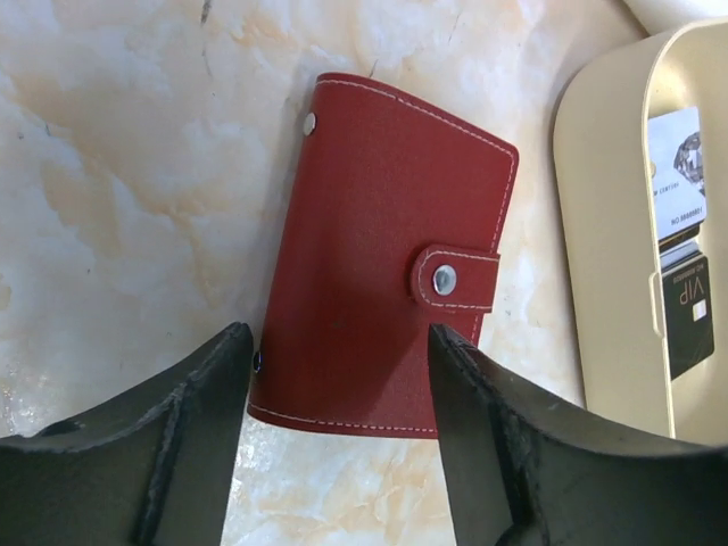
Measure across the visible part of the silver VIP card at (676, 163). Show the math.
True size ≈ 5.5 cm
Endpoints: (671, 112), (683, 230)
Apparent size = √((683 − 671)² + (230 − 112)²) = 119 px
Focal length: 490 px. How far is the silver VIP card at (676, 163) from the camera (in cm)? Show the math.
Distance = focal length × true size ÷ apparent size = 490 × 5.5 ÷ 119 = 22.6 cm
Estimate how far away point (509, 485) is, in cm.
7.8
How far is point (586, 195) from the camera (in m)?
0.191
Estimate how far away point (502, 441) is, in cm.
8.2
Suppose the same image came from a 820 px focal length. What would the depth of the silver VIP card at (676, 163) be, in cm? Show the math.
Distance = focal length × true size ÷ apparent size = 820 × 5.5 ÷ 119 = 37.9 cm
